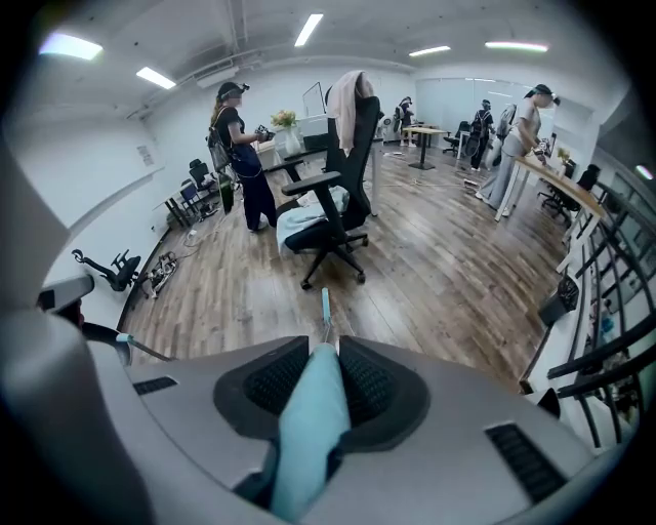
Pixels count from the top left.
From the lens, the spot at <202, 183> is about 10.6 feet away.
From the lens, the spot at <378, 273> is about 3.5 feet away.
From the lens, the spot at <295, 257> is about 4.4 feet away.
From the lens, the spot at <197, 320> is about 3.4 feet away.
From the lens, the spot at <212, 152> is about 3.3 feet away.
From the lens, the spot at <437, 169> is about 7.7 feet away.
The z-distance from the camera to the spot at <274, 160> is 12.5 feet.
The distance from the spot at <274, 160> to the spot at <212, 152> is 11.1 feet.
